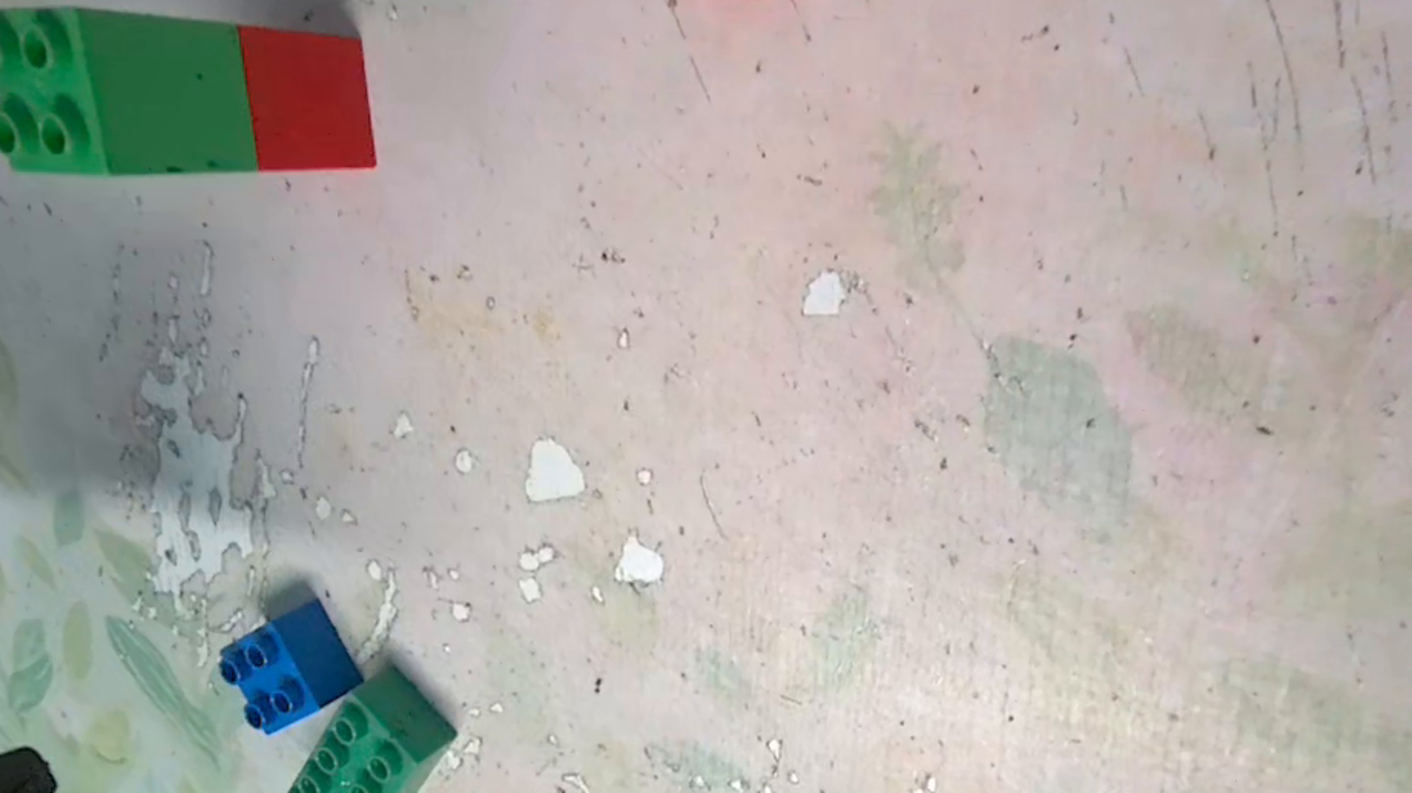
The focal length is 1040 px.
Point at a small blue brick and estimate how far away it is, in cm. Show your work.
Position in the image: (293, 672)
Opposite edges: (242, 695), (340, 641)
Size in the image = √((340 − 242)² + (695 − 641)²) = 112 px
Real size ≈ 3.8 cm
Depth = focal length × real size / size in the image = 1040 × 3.8 / 112 = 35.3 cm
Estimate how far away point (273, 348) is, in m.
0.329
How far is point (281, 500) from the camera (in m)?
0.348
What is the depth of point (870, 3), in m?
0.234
